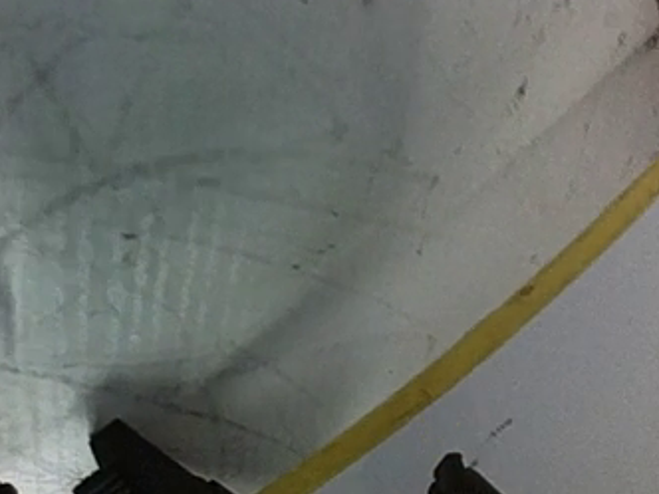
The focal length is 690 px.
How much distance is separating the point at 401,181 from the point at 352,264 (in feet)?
0.06

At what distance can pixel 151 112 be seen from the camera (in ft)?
0.34

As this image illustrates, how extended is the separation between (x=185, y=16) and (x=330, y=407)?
9.9cm

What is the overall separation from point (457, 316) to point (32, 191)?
4.02 inches

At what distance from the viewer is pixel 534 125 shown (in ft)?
0.46

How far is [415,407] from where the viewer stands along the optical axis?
0.12 m

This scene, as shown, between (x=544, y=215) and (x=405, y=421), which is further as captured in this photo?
(x=544, y=215)

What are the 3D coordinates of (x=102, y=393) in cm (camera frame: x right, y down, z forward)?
(-4.4, 3.0, 12.8)

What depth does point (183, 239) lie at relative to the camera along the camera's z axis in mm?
117

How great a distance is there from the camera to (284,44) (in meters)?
0.11

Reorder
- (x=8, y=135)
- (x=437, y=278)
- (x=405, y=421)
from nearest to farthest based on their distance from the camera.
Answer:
(x=8, y=135), (x=405, y=421), (x=437, y=278)

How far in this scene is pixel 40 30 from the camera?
8.8 centimetres

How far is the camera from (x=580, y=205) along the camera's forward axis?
16.2 cm

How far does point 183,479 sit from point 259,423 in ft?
0.08

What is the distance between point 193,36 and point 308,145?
29mm

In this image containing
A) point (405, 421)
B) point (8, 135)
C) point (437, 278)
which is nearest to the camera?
point (8, 135)

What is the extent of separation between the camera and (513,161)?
143 millimetres

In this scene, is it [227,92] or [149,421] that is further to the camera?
[149,421]

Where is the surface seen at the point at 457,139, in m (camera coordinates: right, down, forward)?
(0.026, -0.021, 0.133)

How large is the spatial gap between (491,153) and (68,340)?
91 millimetres

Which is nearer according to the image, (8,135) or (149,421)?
(8,135)

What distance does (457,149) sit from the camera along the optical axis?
135mm

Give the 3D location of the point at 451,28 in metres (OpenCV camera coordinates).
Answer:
(0.023, -0.039, 0.119)
